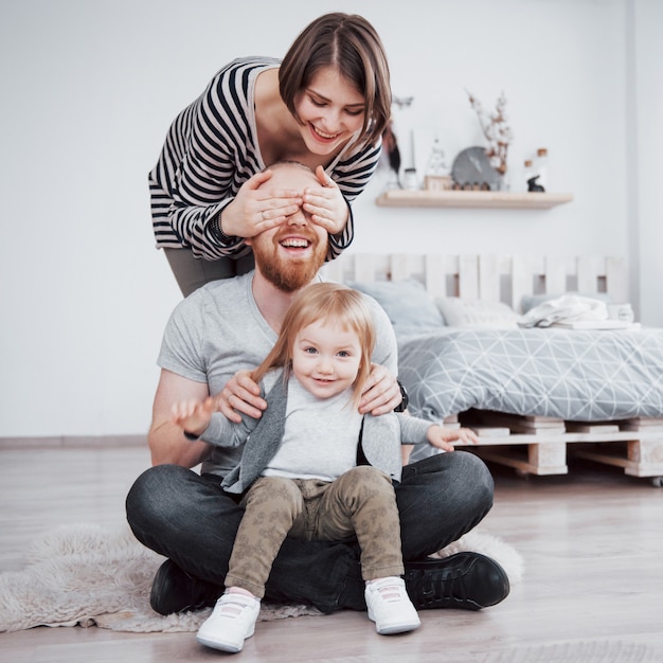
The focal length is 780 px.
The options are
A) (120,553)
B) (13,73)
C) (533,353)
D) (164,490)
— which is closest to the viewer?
(164,490)

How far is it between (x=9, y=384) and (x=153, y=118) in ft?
4.99

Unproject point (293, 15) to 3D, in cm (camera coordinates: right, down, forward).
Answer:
(-20, -166, 409)

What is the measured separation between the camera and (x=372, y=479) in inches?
48.0

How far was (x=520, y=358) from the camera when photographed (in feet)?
8.09

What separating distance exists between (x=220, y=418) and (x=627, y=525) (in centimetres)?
116

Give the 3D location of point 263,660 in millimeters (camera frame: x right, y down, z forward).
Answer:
(-95, 457, 1078)

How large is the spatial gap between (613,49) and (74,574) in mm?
4102

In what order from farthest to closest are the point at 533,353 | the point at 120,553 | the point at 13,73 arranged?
the point at 13,73
the point at 533,353
the point at 120,553

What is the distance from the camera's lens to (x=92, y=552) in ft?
5.29

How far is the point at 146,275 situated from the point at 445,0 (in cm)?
219

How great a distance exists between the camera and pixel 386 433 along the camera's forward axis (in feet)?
4.41

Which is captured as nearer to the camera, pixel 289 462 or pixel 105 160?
pixel 289 462

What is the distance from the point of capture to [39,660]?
1.09 meters

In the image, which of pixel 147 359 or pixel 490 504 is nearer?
pixel 490 504

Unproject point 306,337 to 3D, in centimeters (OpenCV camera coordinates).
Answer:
(-4, 1, 132)

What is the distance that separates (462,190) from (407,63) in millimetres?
763

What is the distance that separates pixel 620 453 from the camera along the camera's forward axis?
9.57 ft

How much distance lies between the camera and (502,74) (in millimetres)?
4258

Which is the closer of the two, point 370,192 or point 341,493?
point 341,493

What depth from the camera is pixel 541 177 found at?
13.7ft

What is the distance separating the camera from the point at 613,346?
2.57 meters

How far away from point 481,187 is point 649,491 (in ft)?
6.98
